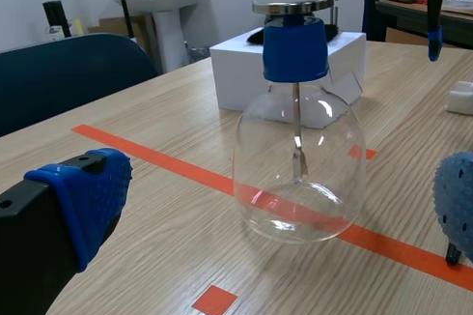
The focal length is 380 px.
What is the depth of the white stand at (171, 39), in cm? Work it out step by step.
Actual size ≈ 16.0 cm
Edge pixels: (158, 42), (183, 38)
Size in the image = √((183 - 158)² + (42 - 38)²) = 25 px
Distance from the camera = focal length × actual size / size in the image = 380 × 16.0 / 25 = 243.2 cm
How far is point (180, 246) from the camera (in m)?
0.272
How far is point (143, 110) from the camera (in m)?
0.509
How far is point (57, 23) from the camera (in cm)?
162.1
